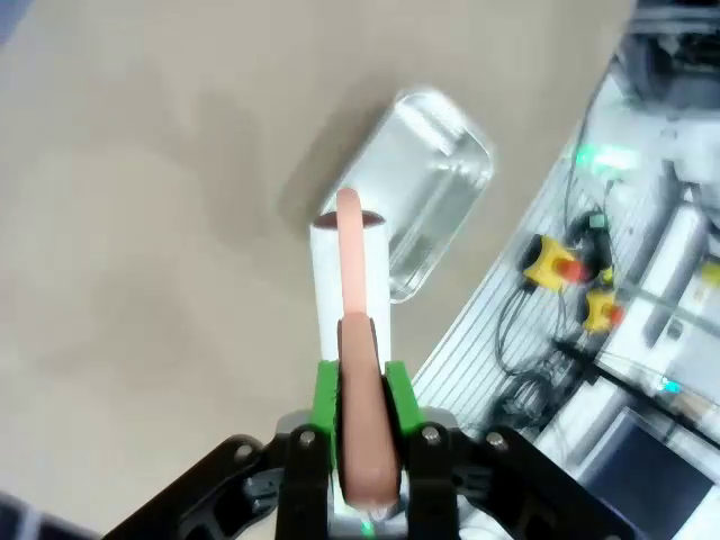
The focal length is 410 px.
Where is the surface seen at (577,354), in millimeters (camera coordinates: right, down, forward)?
(416, 150, 693)

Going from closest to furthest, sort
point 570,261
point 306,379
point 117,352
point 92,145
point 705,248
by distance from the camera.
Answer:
point 92,145
point 117,352
point 306,379
point 570,261
point 705,248

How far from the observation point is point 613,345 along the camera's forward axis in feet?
2.885

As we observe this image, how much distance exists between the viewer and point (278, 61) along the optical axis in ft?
1.093

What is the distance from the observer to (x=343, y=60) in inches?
13.93

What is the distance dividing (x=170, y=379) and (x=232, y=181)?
0.216 m

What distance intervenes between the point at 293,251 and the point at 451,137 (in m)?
0.199

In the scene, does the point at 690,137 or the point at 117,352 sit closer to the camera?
the point at 117,352

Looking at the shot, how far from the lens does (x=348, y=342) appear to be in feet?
0.518

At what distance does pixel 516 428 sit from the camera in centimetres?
81.4

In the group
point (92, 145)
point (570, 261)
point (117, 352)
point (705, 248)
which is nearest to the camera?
point (92, 145)

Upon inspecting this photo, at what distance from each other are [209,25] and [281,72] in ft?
0.270

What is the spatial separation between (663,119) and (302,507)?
2.555ft

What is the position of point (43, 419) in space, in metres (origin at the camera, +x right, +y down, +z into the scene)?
(-0.360, 0.163, 0.345)

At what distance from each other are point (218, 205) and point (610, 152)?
68.8cm

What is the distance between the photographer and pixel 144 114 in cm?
30.6

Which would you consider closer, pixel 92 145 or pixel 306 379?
pixel 92 145

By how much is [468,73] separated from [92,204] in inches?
15.97

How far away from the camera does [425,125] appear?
1.302 feet

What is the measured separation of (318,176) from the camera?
0.384 metres

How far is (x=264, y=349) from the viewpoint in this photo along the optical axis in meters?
0.422

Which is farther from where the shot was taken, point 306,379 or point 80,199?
point 306,379

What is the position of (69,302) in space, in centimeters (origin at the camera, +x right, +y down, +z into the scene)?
(-28.3, 2.5, 32.8)
